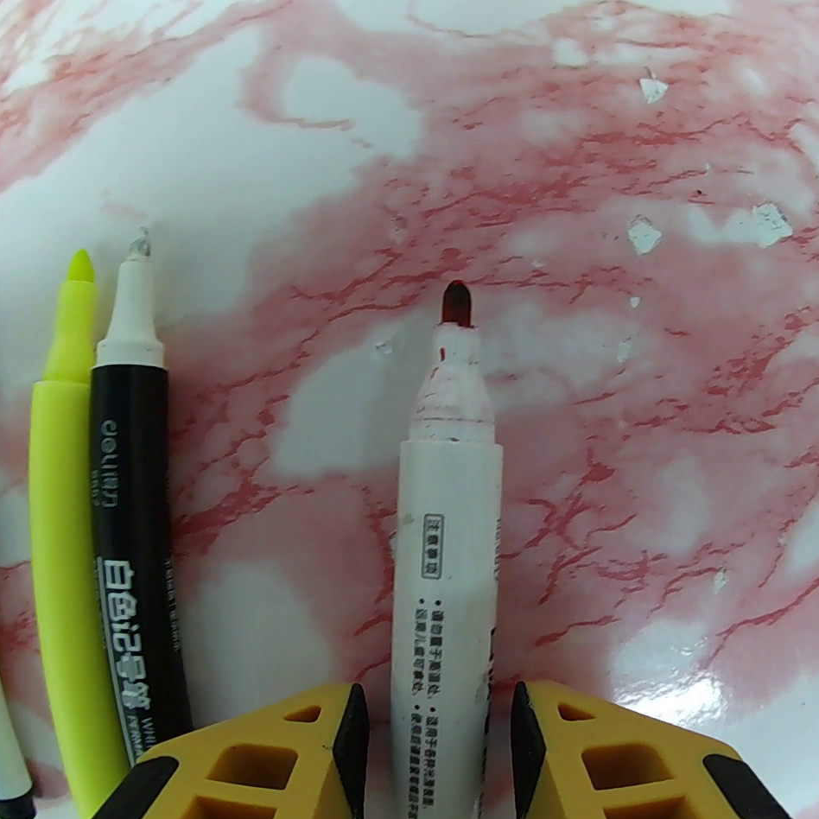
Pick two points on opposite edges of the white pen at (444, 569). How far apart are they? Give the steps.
Real size ≈ 1.5 cm
Edge pixels: (395, 568), (497, 571)
Apparent size = √((497 - 395)² + (571 - 568)²) = 102 px
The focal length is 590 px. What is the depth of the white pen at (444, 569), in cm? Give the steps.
Depth = focal length × real size / apparent size = 590 × 1.5 / 102 = 8.7 cm
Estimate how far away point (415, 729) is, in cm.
7.8
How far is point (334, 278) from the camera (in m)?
0.10
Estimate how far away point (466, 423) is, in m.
0.08
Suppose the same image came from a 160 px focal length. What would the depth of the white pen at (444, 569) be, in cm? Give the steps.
Depth = focal length × real size / apparent size = 160 × 1.5 / 102 = 2.4 cm
